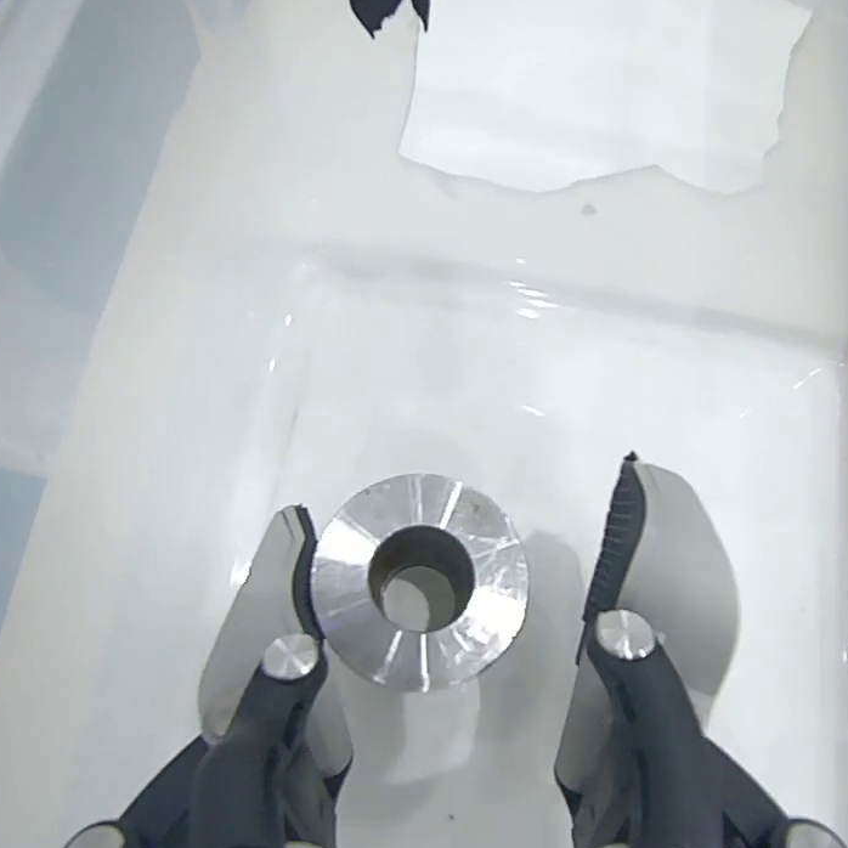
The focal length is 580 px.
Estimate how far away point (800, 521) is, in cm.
16.6
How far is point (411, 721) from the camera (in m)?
0.144
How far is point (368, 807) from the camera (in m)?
0.139
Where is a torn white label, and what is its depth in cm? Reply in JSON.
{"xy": [595, 61], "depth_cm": 10.8}
